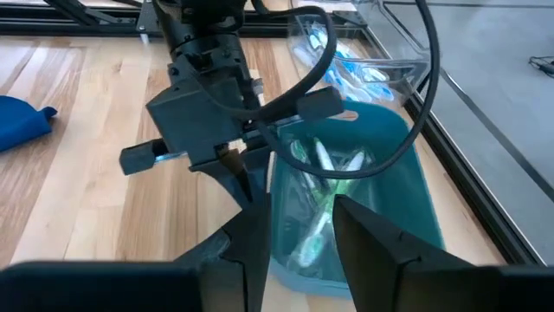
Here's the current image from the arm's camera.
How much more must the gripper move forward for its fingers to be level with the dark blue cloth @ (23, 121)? 0.216 metres
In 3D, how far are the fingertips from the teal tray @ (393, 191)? 0.228 metres
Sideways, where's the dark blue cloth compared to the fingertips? Left by 0.301 metres
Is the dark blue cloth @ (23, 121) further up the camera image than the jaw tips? Yes
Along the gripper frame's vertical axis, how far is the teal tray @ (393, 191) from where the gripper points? Down by 0.087 metres
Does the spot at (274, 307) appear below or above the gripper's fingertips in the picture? Below
